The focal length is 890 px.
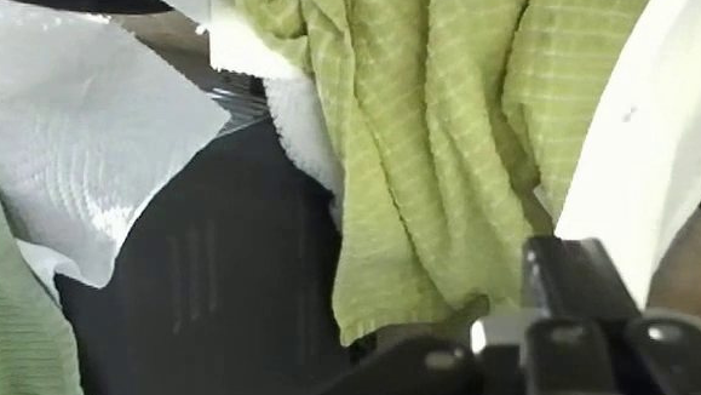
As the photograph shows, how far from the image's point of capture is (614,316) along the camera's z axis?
13.3 centimetres

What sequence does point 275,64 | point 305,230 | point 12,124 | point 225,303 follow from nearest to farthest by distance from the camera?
point 12,124 → point 275,64 → point 225,303 → point 305,230

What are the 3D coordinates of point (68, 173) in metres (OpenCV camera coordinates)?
(-0.113, -0.010, 0.365)

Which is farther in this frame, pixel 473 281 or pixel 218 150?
pixel 473 281

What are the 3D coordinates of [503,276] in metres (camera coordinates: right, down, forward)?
(0.083, 0.043, 0.476)

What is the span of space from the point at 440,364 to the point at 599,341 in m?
0.02

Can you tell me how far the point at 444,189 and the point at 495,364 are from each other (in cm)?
32.2

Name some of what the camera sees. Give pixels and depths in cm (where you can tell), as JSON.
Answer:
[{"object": "yellow-green towel", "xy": [446, 58], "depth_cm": 40.8}, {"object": "white tissue", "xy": [689, 58]}]

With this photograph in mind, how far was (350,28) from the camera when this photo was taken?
417mm

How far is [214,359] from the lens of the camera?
1.447 feet

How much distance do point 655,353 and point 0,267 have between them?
318mm

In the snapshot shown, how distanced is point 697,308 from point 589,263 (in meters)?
0.33

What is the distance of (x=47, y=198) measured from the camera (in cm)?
36.9

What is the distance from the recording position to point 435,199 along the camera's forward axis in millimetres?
460

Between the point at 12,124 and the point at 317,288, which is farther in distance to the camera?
the point at 317,288

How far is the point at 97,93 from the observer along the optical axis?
381mm

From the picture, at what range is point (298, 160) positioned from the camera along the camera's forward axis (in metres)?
0.44

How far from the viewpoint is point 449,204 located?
1.477 ft
